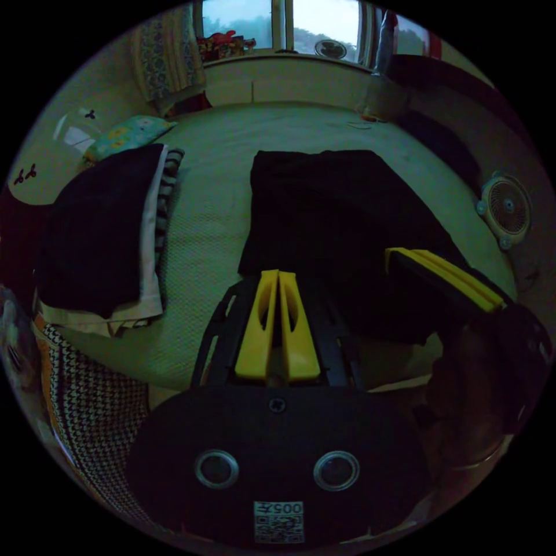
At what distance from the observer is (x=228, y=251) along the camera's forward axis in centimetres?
30.4

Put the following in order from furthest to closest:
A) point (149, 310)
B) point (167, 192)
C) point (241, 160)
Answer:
point (241, 160) → point (167, 192) → point (149, 310)

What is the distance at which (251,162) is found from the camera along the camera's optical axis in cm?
40.4

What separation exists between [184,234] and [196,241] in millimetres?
41

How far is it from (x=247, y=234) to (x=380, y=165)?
436mm

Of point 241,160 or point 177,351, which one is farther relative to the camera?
point 241,160

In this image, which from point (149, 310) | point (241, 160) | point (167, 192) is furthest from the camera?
point (241, 160)

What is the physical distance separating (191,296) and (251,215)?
198 millimetres

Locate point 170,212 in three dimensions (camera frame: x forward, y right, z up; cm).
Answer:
(33.5, -27.9, 18.0)

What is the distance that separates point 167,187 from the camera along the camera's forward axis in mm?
296

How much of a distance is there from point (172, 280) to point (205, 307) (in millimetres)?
98

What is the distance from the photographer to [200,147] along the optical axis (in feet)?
1.534

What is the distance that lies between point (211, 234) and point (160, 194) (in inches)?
6.59

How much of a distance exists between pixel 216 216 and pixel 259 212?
0.104 metres

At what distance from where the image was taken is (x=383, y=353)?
0.236 metres

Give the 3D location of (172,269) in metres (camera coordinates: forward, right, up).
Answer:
(0.292, -0.221, 0.029)

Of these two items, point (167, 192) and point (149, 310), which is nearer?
point (149, 310)

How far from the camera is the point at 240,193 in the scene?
354 mm

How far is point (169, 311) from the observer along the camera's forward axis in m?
0.266

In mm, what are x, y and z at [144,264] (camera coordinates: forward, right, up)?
(235, -249, 34)

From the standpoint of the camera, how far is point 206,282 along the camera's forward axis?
0.931ft

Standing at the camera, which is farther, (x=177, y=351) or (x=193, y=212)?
(x=193, y=212)

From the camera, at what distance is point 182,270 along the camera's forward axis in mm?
291
